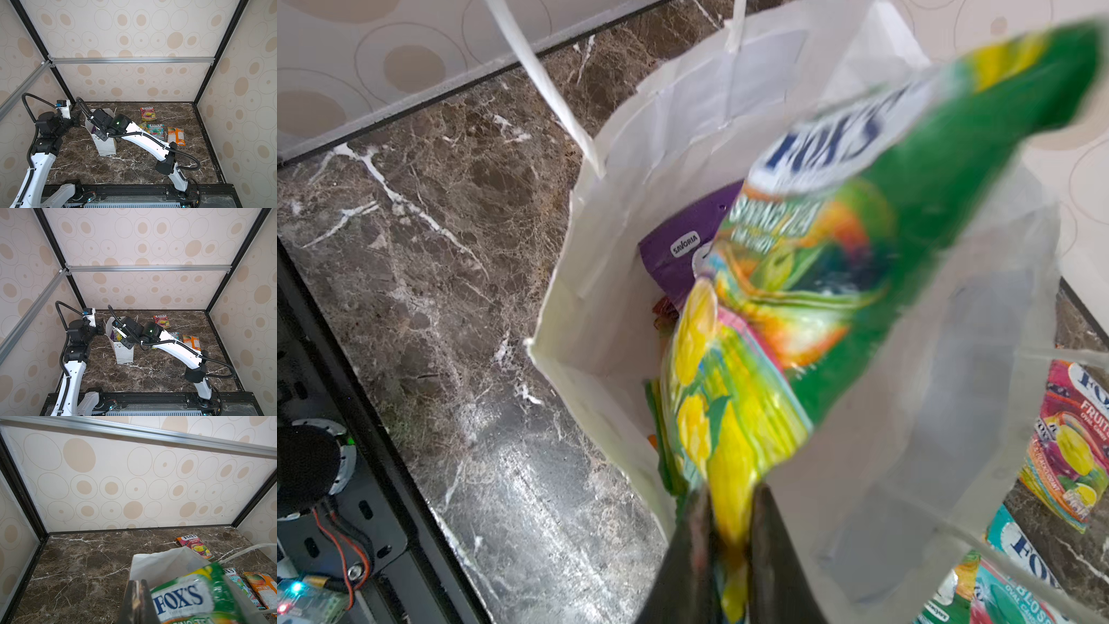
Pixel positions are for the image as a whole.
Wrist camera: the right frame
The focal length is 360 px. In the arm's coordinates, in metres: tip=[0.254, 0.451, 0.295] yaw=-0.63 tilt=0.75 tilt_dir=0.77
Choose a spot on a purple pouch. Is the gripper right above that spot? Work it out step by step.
Purple pouch: pixel (684, 246)
Where the gripper would land: (726, 505)
Gap right in the picture ≈ -0.009 m
Gap up in the picture ≈ 0.116 m
Picture right, in the arm's axes = (cos(yaw), sin(yaw)) = (cos(-0.63), sin(-0.63)) = (0.808, -0.589)
Picture up, in the arm's axes = (-sin(yaw), cos(yaw)) = (0.589, 0.808)
Move = gap right * picture right + gap up * picture up = -0.009 * (0.808, -0.589) + 0.116 * (0.589, 0.808) = (0.061, 0.099) m
Target = tip + move = (0.254, 0.451) + (0.061, 0.099) = (0.315, 0.550) m
Length of the move = sqrt(0.061^2 + 0.099^2) = 0.116 m
Lined up (within 0.02 m)? 0.116 >= 0.02, so no
